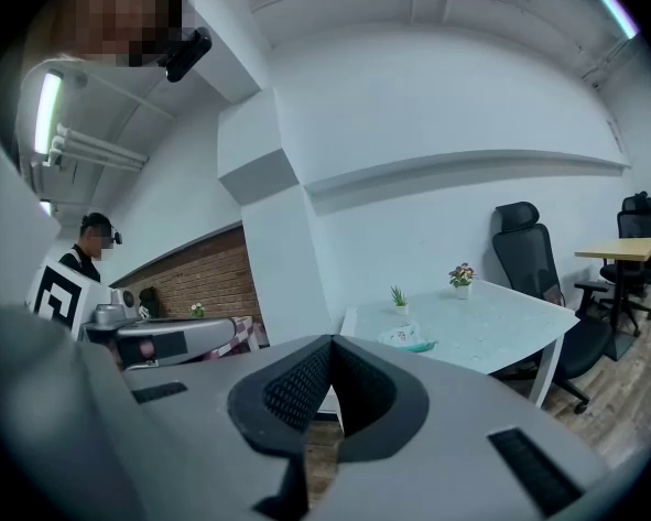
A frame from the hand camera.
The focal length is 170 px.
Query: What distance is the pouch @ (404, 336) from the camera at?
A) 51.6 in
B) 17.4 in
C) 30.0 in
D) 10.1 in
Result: B
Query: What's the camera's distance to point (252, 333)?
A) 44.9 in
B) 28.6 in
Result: A
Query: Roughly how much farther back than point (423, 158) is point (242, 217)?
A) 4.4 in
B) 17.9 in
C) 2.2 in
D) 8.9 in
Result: D
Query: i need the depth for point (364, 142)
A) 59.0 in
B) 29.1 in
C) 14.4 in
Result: B
